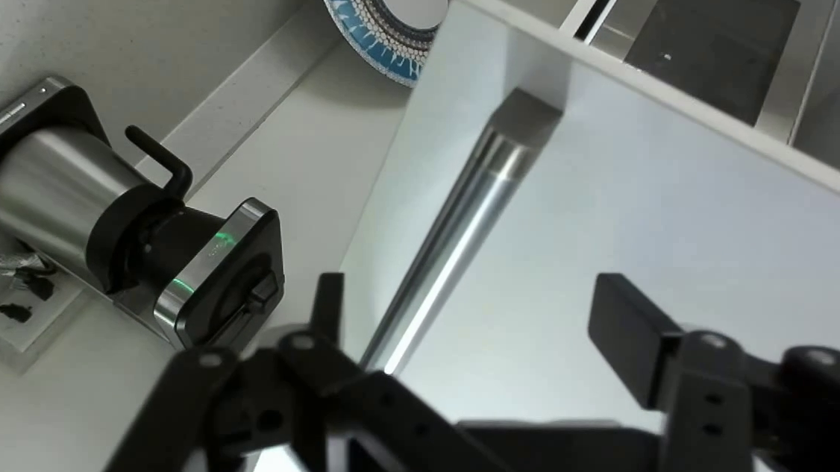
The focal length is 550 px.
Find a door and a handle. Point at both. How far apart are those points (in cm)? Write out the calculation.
Door: at (632, 252), depth ~ 16.3 cm
Handle: at (451, 244), depth ~ 15.8 cm
Offset across the image ~ 5.5 cm
Depth offset = 16.3 - 15.8 = 0.5 cm
Total distance = sqrt(offset across the image**2 + depth offset**2) = sqrt(5.5**2 + 0.5**2) = 5.5 cm
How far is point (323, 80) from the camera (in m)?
1.046
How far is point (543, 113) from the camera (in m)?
0.150
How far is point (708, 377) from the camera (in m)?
0.100
